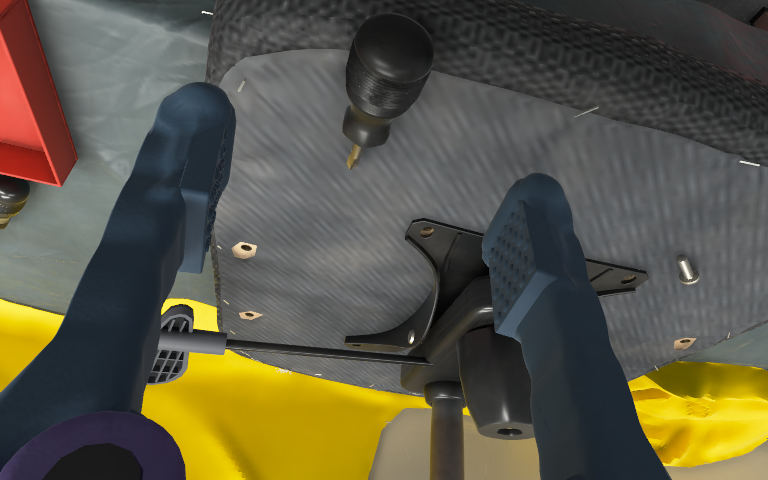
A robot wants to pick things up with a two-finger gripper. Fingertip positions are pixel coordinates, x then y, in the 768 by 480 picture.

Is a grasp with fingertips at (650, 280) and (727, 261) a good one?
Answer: Yes

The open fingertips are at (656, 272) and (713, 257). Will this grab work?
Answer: Yes

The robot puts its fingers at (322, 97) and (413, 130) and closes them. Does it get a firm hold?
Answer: Yes

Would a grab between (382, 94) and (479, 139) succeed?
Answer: No

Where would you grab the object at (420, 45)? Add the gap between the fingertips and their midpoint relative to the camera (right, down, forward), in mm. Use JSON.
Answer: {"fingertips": [[320, 53], [435, 93]], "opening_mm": 54, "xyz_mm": [-2, -74, 222]}

